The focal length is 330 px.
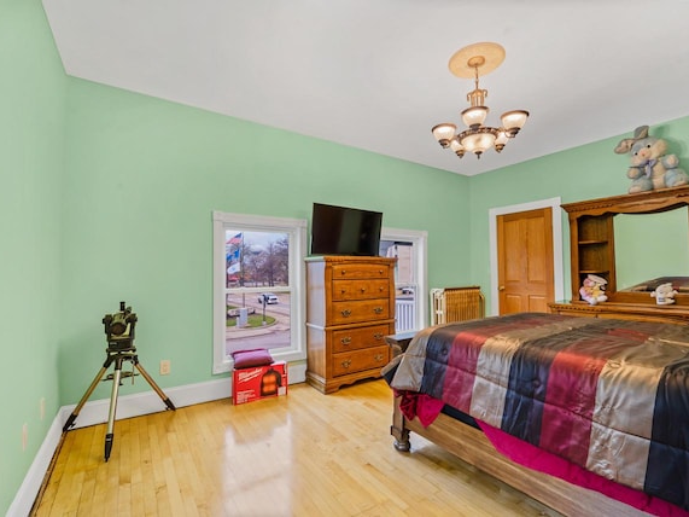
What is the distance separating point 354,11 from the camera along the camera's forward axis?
199 cm

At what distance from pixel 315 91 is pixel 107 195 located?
75.4 inches

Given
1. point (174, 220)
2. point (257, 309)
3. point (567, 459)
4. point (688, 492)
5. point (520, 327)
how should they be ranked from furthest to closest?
point (257, 309)
point (174, 220)
point (520, 327)
point (567, 459)
point (688, 492)

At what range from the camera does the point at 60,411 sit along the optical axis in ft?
8.19

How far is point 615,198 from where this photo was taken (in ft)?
11.7

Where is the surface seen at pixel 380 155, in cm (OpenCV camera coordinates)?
(48, -136, 439)

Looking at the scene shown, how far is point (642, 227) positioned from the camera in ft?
11.6

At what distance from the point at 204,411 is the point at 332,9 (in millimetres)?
3141

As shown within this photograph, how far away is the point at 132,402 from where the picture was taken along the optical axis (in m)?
2.76

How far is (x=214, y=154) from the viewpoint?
3.21 metres

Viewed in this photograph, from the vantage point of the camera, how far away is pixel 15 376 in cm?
163

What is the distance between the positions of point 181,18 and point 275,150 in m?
1.54

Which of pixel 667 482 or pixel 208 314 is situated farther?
pixel 208 314

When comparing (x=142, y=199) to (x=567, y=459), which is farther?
(x=142, y=199)

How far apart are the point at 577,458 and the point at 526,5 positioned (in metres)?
2.37

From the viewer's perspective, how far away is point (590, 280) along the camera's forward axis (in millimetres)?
3809

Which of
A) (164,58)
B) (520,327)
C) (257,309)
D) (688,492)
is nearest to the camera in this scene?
(688,492)

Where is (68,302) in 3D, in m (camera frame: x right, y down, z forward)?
(-2.11, 0.34, 2.59)

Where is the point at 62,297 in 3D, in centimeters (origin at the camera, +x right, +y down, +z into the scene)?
(-213, 30, 256)

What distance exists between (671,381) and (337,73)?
2.68m

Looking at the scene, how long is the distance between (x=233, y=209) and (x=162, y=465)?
2.14 metres

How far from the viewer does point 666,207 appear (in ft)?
10.9

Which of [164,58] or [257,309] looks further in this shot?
[257,309]
